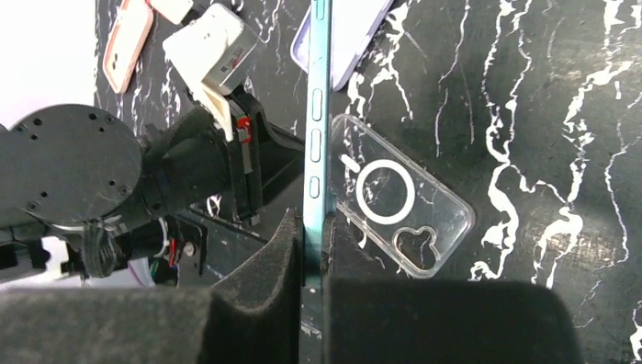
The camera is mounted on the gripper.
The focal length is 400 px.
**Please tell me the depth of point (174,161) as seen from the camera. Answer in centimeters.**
Roughly 26.8 centimetres.

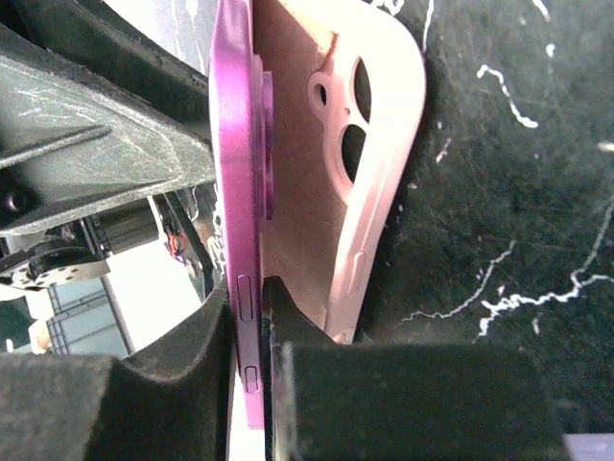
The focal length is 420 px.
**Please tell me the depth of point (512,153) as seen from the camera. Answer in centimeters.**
Roughly 7.2 centimetres.

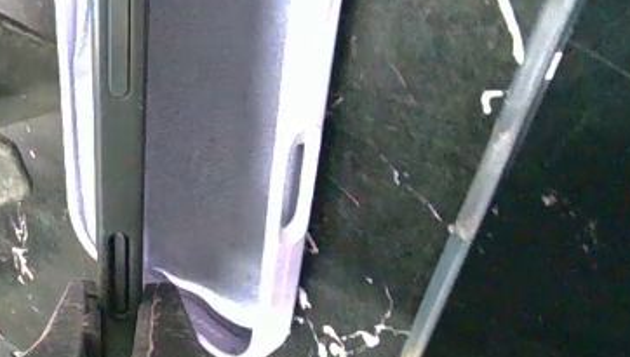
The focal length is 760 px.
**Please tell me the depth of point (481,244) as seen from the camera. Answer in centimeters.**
Roughly 12.9 centimetres.

